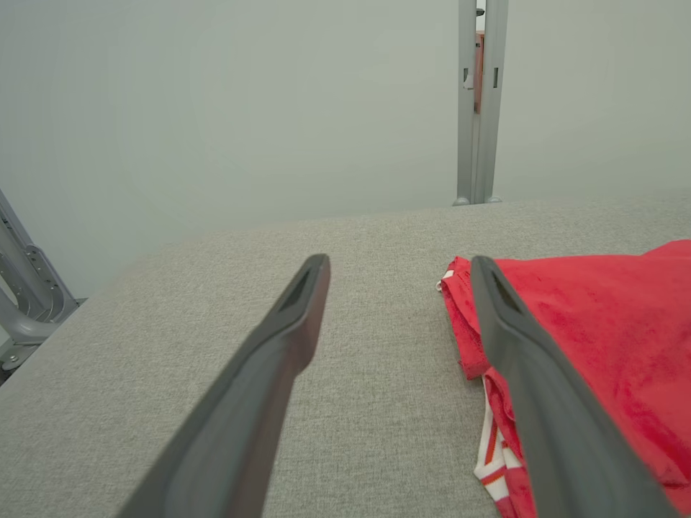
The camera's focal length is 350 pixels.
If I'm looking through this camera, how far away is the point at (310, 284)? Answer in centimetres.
approximately 9.3 centimetres
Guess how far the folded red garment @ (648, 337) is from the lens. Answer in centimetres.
approximately 18.8 centimetres
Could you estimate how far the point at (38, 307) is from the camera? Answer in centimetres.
approximately 95.1 centimetres
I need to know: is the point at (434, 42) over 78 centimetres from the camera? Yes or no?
no
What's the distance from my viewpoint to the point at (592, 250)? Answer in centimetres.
approximately 31.0 centimetres
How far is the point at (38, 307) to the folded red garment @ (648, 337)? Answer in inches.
approximately 47.9 inches
